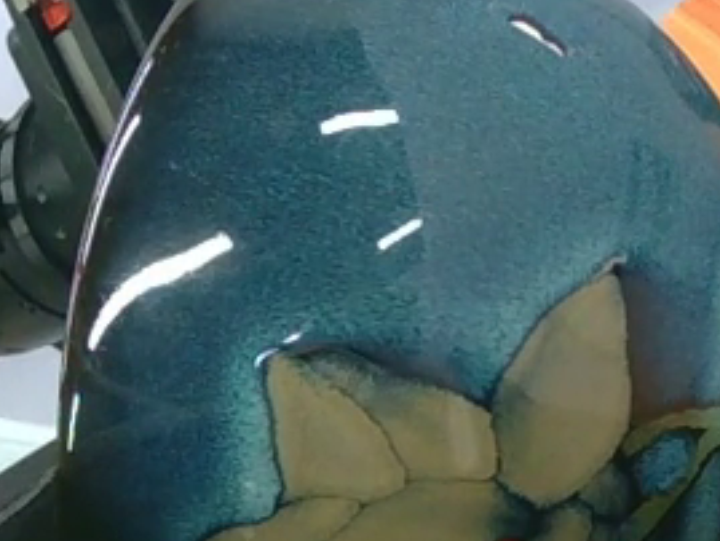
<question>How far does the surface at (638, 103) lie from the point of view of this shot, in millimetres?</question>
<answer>128 mm</answer>
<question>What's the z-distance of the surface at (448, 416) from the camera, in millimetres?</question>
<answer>114 mm</answer>
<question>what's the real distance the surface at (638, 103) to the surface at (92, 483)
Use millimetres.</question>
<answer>71 mm</answer>
